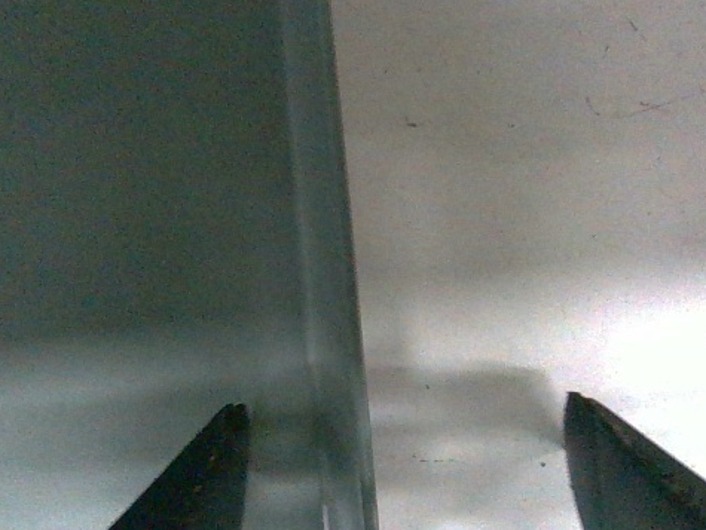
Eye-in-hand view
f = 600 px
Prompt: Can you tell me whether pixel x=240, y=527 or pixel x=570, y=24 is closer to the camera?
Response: pixel x=240, y=527

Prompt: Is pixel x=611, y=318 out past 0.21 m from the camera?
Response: nope

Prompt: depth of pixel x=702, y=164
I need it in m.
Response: 0.108

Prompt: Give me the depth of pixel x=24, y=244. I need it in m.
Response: 0.105

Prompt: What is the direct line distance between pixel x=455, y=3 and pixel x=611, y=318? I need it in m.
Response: 0.064

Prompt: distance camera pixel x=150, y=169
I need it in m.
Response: 0.105

